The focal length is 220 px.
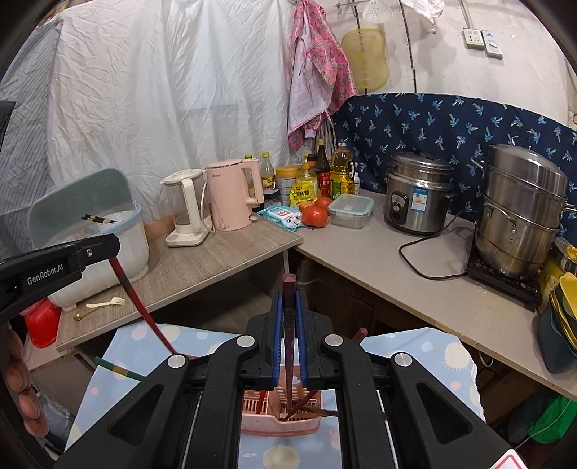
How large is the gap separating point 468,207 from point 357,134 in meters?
0.661

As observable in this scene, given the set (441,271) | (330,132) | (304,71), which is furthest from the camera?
(330,132)

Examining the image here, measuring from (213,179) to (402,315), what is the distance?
2.316 feet

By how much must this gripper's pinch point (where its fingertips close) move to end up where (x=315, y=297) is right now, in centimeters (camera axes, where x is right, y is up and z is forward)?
(10.5, -19.7, 80.3)

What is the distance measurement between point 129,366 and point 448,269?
834 mm

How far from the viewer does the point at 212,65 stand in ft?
2.122

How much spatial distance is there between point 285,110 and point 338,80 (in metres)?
0.333

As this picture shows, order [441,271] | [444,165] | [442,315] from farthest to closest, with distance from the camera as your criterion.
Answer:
[444,165]
[441,271]
[442,315]

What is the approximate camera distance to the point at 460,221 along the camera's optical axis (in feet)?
2.525

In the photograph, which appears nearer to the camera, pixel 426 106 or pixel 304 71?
pixel 426 106

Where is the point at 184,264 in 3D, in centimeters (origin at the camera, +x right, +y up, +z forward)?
(-30.1, -6.2, 58.2)

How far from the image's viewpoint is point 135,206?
53.2 centimetres

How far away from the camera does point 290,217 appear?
0.797m

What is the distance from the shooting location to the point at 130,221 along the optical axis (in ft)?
1.463

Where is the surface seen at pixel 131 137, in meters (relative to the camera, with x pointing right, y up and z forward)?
(-0.537, 0.354, 0.554)

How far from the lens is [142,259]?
509 millimetres

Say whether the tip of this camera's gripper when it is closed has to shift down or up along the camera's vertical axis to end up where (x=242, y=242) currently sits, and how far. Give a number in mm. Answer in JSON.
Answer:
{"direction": "up", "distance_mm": 35}

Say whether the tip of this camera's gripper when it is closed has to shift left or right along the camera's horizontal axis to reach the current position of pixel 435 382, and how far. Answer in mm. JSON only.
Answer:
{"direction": "right", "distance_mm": 42}

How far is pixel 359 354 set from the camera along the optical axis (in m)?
0.065

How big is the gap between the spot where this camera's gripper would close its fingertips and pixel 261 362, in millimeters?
63

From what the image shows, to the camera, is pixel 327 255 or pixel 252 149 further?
pixel 252 149

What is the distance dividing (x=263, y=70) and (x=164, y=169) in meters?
0.609

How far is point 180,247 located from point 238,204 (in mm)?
241

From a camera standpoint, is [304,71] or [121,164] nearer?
[121,164]

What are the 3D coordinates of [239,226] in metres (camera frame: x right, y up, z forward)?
(-0.175, 0.058, 0.764)

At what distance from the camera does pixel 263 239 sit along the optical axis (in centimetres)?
68.7

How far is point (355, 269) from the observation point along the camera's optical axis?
570 mm
